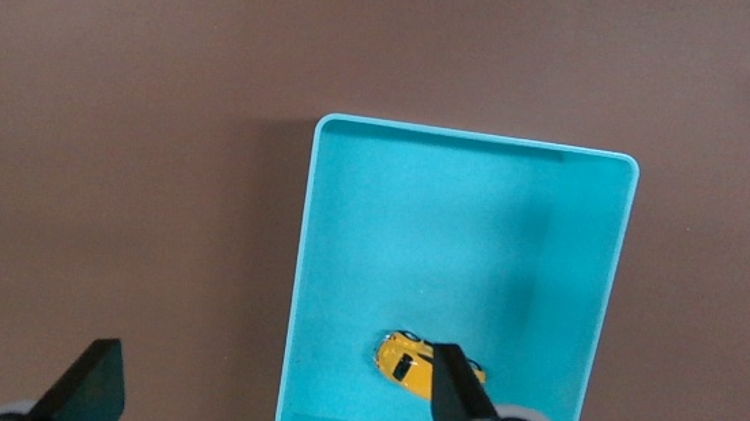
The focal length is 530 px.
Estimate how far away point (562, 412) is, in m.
0.424
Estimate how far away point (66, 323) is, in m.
0.513
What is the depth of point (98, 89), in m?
0.479
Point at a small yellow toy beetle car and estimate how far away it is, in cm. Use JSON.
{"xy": [402, 357], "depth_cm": 48.5}
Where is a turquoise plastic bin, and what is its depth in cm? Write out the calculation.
Position in the image: (479, 241)
Endpoints: (293, 299), (596, 340)
Span in pixels = √((596 − 293)² + (340 − 299)²) = 306 px
Actual span ≈ 26.0 cm
Distance from the camera = focal length × actual span ÷ span in pixels = 530 × 26.0 ÷ 306 = 45.0 cm
